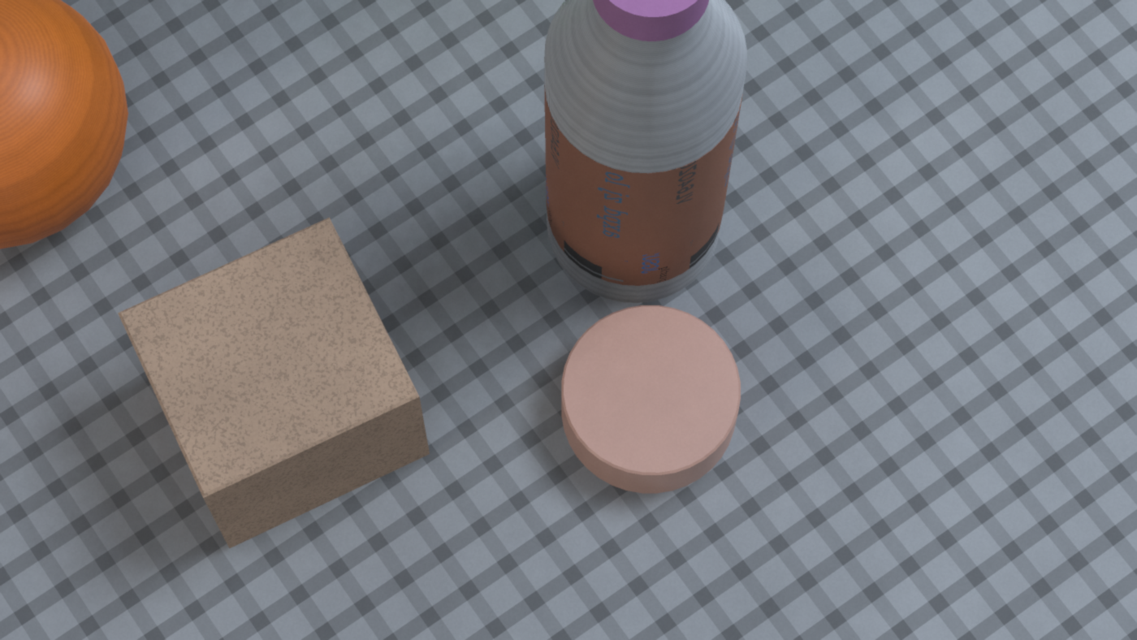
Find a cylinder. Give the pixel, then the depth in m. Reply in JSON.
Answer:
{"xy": [650, 399], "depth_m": 0.697}

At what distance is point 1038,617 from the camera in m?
0.695

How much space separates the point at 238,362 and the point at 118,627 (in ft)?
0.304

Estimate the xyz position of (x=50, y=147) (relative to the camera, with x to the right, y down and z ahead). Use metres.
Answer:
(-0.148, -0.049, 0.680)

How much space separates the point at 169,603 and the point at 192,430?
0.222 feet

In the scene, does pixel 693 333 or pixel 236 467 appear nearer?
pixel 236 467

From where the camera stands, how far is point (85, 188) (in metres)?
0.697

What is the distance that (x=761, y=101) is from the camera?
0.752m

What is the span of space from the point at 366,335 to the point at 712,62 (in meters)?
0.129

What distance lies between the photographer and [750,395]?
0.718 meters

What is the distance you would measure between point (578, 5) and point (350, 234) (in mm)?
153

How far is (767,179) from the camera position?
0.743 metres

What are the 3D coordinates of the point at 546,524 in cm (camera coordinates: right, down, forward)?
(-0.7, 6.1, 70.4)

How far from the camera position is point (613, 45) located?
0.598m

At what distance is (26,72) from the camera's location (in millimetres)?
676

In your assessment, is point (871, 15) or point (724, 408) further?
point (871, 15)

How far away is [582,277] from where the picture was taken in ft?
2.370

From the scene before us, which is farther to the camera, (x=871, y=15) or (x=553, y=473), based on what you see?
(x=871, y=15)
